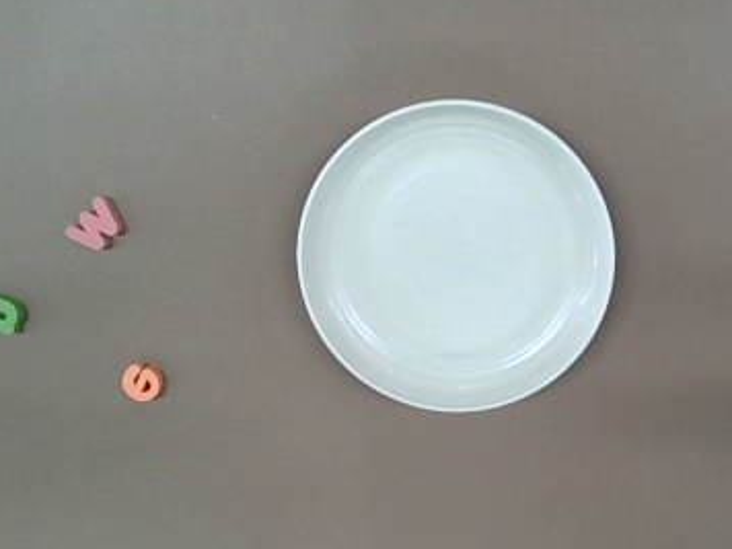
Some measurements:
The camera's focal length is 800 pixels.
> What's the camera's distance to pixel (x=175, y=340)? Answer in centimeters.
I'd say 56.5 cm.
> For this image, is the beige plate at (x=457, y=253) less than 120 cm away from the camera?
yes
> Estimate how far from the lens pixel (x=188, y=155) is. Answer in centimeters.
Depth: 53.6 cm.
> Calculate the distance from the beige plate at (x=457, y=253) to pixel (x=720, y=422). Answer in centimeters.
My estimate is 21.5 cm.
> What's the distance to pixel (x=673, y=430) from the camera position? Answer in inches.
The depth is 20.4 in.
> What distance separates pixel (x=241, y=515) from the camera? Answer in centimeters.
58.6 cm.
